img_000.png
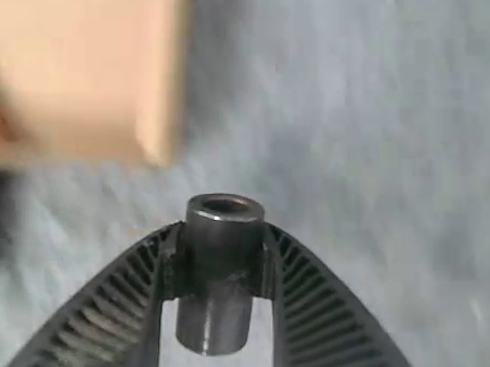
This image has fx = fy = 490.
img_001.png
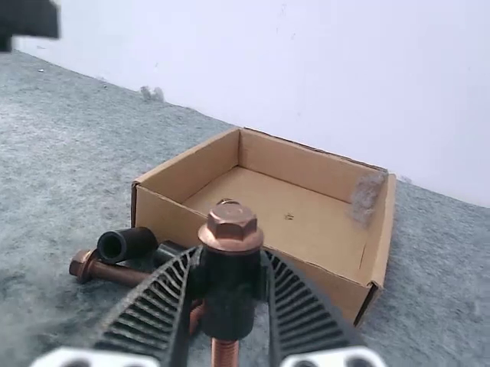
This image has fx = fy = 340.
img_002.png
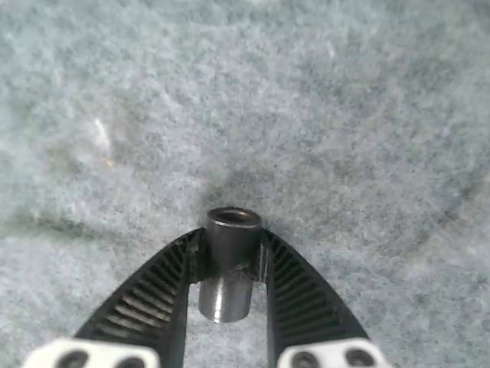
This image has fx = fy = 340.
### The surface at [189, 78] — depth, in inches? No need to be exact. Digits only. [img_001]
19

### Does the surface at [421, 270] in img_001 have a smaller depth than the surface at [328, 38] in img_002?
no

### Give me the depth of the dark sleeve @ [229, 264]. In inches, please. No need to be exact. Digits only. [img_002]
4

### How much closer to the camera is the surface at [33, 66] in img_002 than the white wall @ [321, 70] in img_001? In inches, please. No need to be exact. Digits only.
12

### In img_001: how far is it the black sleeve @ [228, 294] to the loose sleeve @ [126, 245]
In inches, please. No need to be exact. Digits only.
4

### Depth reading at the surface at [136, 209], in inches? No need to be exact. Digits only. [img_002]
5

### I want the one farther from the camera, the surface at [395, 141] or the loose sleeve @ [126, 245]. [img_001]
surface at [395, 141]

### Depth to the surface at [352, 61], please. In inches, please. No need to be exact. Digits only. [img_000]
7

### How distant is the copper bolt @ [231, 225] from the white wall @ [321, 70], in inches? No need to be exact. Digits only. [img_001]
14

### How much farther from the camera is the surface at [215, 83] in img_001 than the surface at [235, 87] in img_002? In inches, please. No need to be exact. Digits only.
14

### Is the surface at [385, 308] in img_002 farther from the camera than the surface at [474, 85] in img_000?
no

